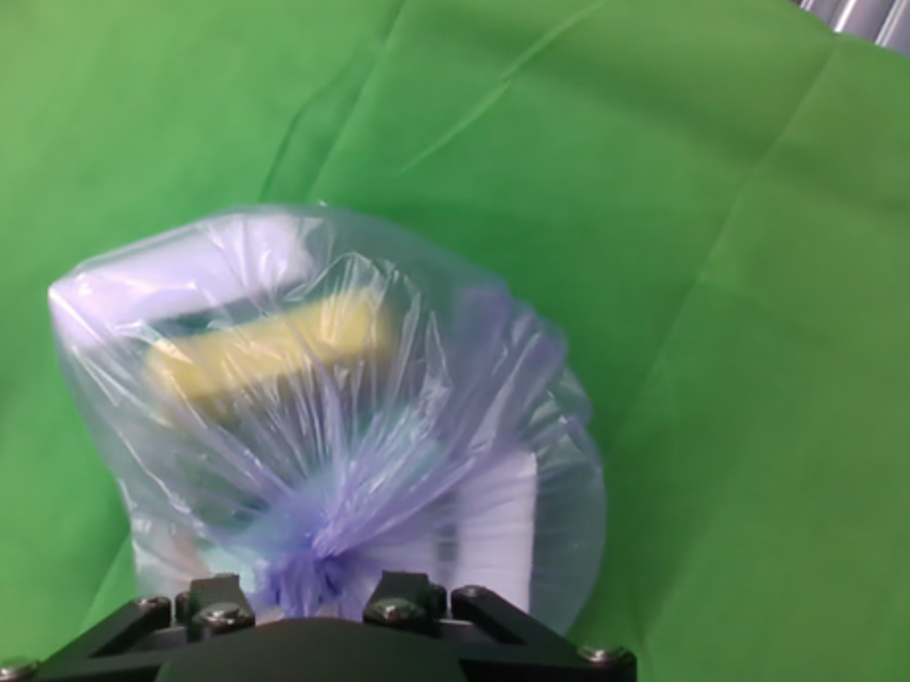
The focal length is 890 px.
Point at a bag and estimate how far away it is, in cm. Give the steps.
Position in the image: (329, 392)
Edges: (80, 406), (584, 423)
Apparent size = √((584 - 80)² + (423 - 406)²) = 504 px
Real size ≈ 19.5 cm
Distance from the camera = focal length × real size / apparent size = 890 × 19.5 / 504 = 34.4 cm
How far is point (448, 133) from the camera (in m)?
0.422
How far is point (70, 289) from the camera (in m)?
0.342
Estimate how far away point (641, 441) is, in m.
0.424
